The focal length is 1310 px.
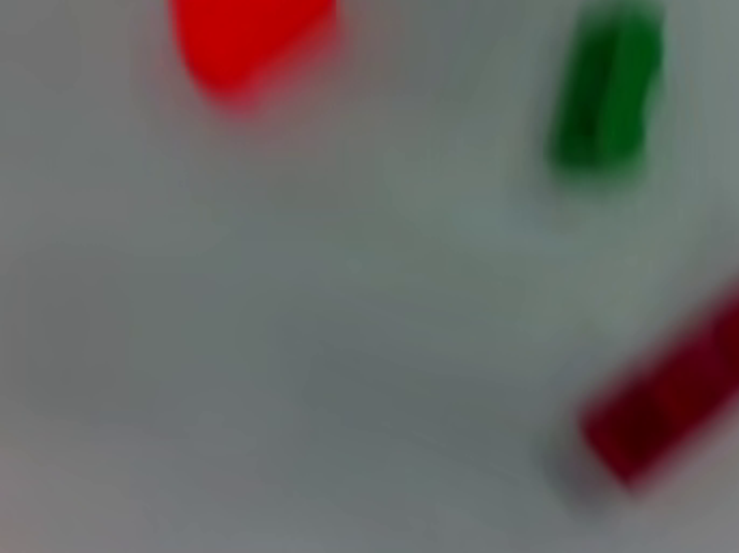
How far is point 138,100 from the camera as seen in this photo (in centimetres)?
25.8

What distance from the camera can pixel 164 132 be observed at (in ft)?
0.84

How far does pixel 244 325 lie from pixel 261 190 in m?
0.03

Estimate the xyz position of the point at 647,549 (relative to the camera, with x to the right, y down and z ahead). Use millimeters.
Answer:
(49, 48, 233)

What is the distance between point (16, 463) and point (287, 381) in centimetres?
5.2

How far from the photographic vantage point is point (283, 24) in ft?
0.82

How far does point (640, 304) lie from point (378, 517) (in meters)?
0.06

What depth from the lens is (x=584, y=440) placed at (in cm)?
23.6

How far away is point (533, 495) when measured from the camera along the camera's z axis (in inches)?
9.30

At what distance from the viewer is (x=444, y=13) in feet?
0.84

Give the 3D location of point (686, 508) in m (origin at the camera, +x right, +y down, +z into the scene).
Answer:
(0.056, 0.041, 0.234)

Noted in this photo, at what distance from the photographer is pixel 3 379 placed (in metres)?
0.25

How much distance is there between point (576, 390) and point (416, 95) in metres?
0.07

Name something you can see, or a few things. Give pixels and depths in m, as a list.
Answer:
- bright red block (251, 9): 0.248 m

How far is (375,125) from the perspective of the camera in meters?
0.25
